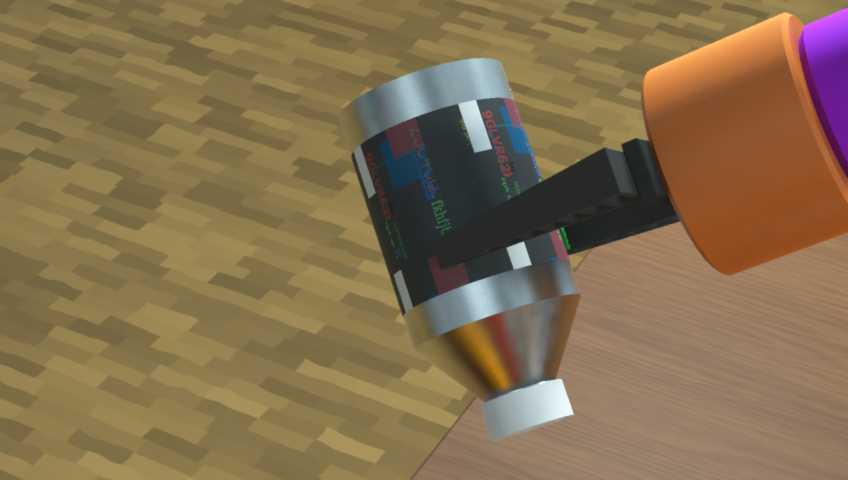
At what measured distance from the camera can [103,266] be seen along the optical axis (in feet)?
6.175

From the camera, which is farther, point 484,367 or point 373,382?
point 373,382

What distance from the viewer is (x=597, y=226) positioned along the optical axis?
630 millimetres

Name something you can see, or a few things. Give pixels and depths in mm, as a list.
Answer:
- bottle (439, 183): 588 mm

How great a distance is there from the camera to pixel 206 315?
181.5 centimetres

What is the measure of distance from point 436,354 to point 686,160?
0.114 m

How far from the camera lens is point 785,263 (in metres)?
0.831

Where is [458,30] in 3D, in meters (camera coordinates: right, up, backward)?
(0.046, 0.278, -2.302)

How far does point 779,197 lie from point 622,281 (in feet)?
0.924

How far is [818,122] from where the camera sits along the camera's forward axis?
535 millimetres

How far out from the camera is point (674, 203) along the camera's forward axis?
0.549 metres

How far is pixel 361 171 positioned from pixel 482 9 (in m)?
1.766

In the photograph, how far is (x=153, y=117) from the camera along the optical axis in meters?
2.124

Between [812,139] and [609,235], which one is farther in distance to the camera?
[609,235]

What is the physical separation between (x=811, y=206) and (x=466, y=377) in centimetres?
13.3

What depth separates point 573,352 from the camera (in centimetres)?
77.7

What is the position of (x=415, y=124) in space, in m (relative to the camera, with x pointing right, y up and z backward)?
(-0.003, 0.039, -0.591)

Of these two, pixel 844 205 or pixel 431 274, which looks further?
pixel 431 274
